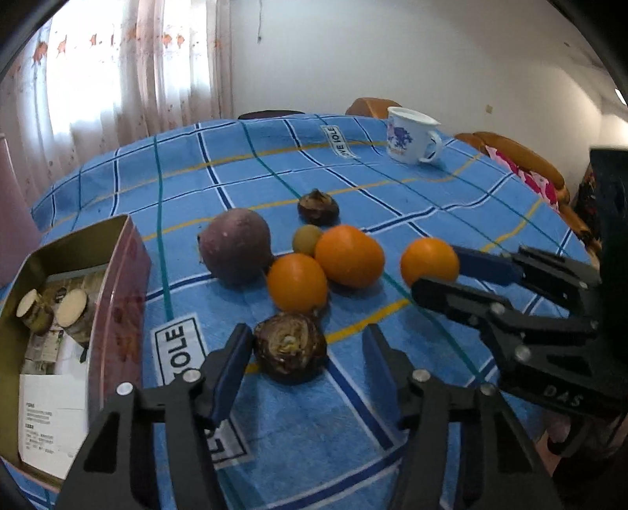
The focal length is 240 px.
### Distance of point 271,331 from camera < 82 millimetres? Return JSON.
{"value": false}

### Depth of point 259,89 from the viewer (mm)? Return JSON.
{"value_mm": 1921}

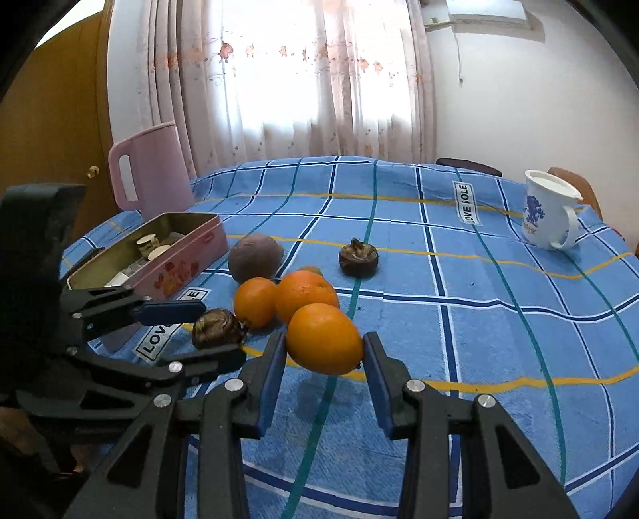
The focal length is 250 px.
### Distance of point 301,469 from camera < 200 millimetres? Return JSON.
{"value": true}

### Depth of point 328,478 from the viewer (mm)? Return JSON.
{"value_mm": 91}

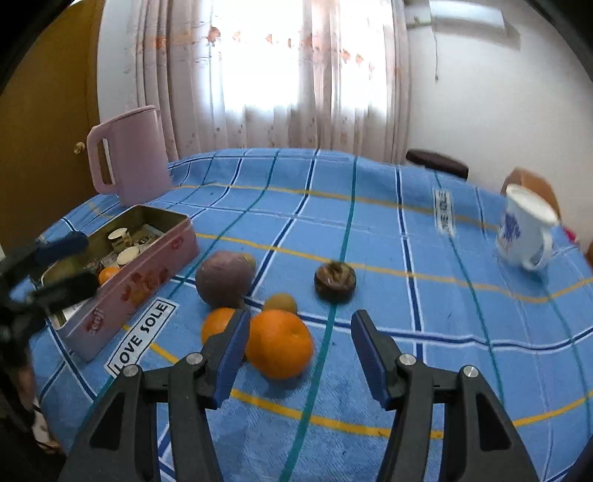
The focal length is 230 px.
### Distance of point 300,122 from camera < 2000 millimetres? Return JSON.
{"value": true}

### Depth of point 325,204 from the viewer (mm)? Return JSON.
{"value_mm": 348}

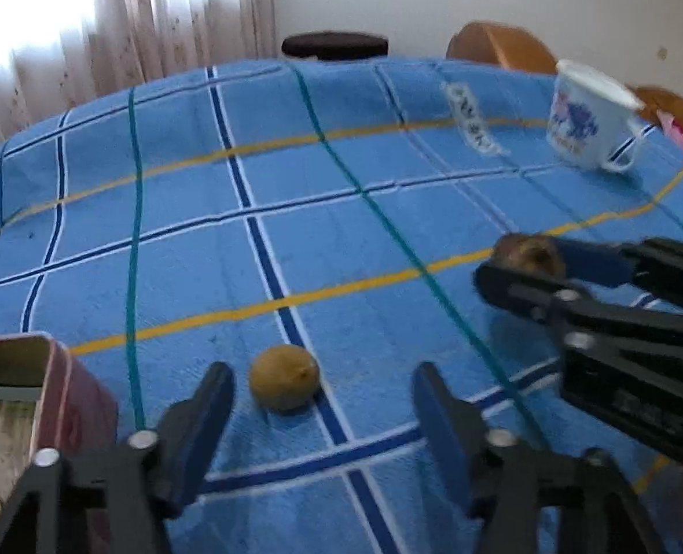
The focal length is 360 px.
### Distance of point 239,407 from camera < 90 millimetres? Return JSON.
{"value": false}

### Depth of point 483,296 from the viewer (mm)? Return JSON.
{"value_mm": 143}

